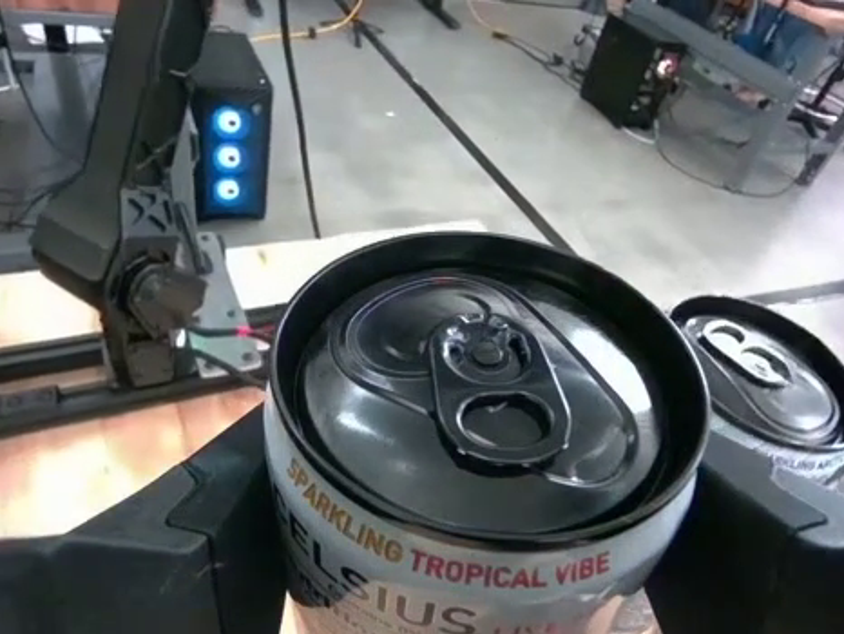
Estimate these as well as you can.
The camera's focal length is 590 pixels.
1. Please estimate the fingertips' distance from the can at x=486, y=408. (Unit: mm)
37 mm
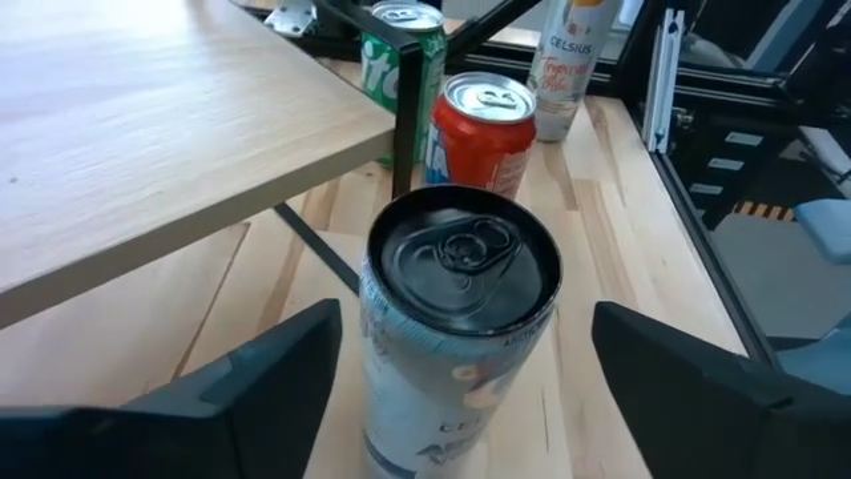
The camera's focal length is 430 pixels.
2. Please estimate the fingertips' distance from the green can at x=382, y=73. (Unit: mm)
258 mm
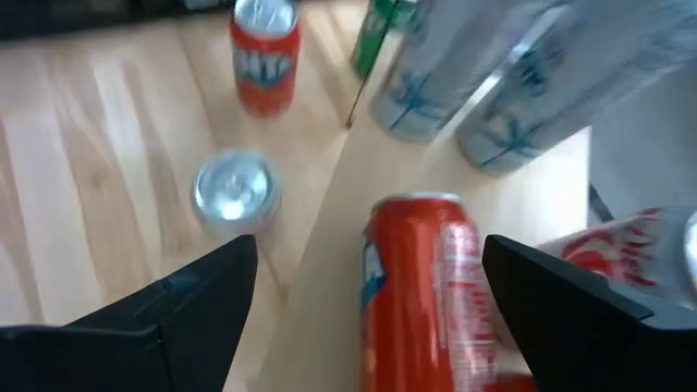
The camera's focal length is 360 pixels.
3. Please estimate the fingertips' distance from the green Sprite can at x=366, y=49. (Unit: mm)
358 mm
